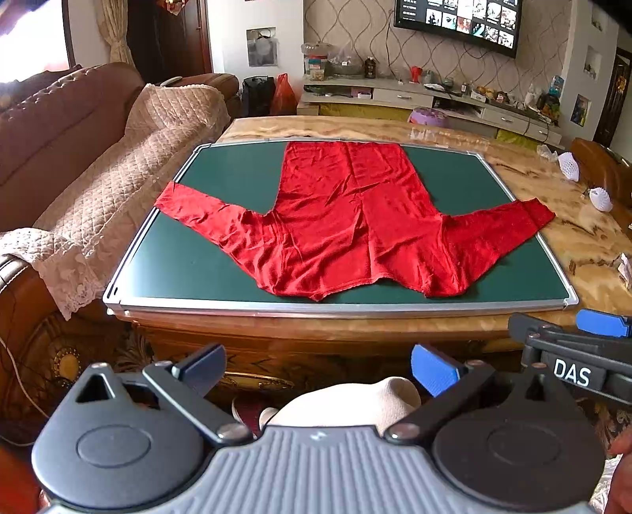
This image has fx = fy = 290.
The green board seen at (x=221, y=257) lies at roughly 0.49 m from the camera.
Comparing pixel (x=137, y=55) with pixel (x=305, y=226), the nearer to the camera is pixel (x=305, y=226).
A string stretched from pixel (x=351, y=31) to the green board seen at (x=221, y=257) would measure 2.36 m.
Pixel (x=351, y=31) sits 1.77 m from the camera.
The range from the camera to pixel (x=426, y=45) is 1.79 m.
